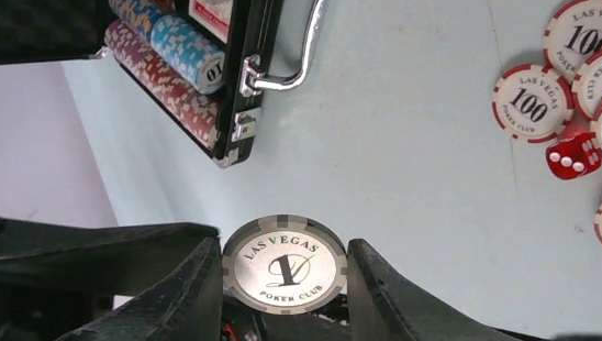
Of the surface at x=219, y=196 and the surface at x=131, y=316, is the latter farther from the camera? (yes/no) No.
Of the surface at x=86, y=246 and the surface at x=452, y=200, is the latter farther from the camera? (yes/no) Yes.
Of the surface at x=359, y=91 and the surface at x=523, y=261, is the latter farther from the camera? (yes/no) No.
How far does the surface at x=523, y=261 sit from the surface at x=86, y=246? 0.231m.
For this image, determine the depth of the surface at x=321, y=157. 0.366m.
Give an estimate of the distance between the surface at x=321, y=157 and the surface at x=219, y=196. 0.173m.
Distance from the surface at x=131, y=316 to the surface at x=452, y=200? 0.244m.
